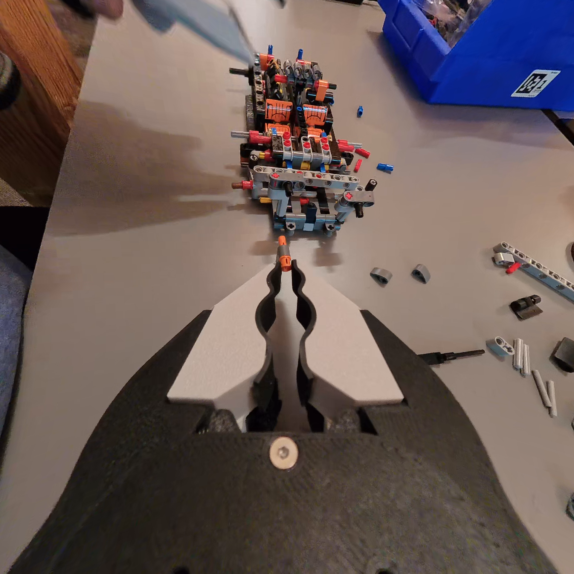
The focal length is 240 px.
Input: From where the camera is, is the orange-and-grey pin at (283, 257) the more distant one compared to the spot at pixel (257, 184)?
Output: No.
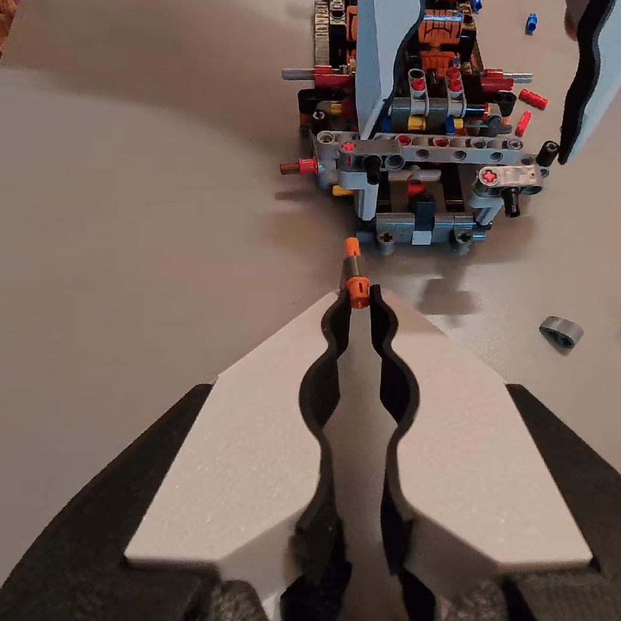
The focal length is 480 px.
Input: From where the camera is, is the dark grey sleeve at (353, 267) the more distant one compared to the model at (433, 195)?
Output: No.
